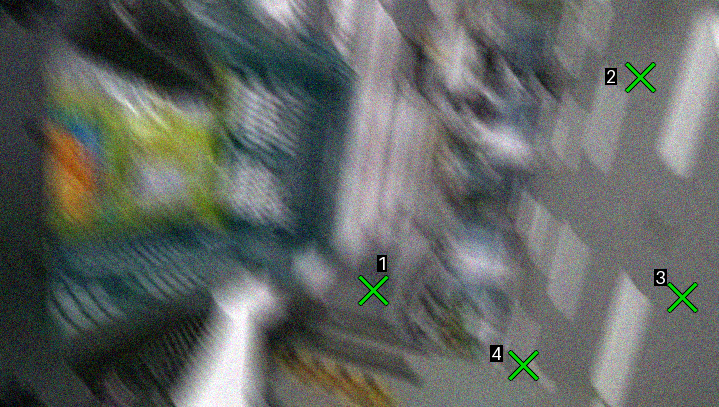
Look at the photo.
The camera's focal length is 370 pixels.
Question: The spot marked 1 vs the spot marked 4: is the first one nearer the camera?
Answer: Yep

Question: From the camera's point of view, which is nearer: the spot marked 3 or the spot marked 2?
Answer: spot marked 3

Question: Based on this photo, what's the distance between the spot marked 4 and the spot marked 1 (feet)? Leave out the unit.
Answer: 14.6

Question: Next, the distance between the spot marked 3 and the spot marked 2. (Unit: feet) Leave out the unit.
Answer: 9.8

